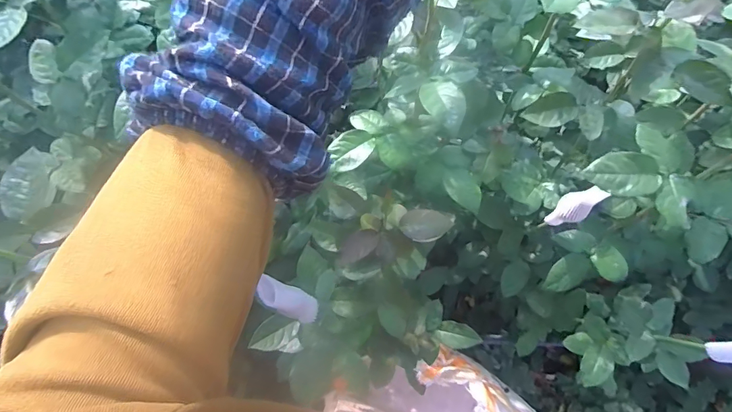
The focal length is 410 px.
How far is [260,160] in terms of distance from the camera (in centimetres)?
19.5

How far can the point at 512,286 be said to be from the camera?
1.863 ft

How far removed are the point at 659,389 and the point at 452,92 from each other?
1186 mm

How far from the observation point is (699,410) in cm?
99.1

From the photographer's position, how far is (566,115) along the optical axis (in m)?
0.400

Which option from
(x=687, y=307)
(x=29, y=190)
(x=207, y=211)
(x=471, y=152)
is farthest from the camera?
(x=687, y=307)

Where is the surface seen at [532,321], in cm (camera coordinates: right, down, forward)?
(27.7, 19.1, 67.9)

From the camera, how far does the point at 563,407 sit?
3.575 feet

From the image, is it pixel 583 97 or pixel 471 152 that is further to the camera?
pixel 471 152

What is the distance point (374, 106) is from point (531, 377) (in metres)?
0.836

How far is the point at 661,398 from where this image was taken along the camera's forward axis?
108.4cm

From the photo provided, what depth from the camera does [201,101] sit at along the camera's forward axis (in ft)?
0.552

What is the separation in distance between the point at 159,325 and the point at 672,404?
1.338 metres

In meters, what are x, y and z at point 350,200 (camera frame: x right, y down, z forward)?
(-0.014, -0.005, 0.365)

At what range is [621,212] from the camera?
443 mm

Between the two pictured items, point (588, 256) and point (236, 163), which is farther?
point (588, 256)

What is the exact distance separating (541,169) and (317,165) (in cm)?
43.2

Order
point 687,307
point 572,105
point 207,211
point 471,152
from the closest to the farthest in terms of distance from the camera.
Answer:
point 207,211 < point 572,105 < point 471,152 < point 687,307

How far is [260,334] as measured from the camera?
34.3 cm

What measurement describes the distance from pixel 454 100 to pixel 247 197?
215 mm

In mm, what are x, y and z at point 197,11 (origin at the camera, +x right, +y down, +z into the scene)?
(-73, -84, 177)

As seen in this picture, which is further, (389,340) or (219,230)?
(389,340)

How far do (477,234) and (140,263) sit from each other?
21.63 inches
